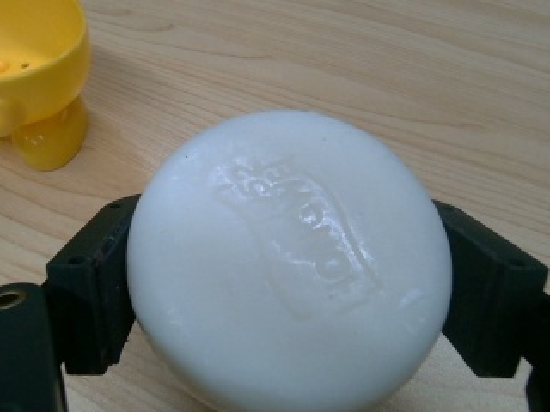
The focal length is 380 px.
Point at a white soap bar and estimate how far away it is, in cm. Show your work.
Pixel: (289, 254)
Edges: (128, 260), (449, 260)
Span in pixels = 449 − 128 = 321 px
Physical span ≈ 6.3 cm
Depth = focal length × physical span ÷ span in pixels = 380 × 6.3 ÷ 321 = 7.5 cm
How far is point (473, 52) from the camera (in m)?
0.203
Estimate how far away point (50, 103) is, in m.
0.142
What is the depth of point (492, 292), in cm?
6.9
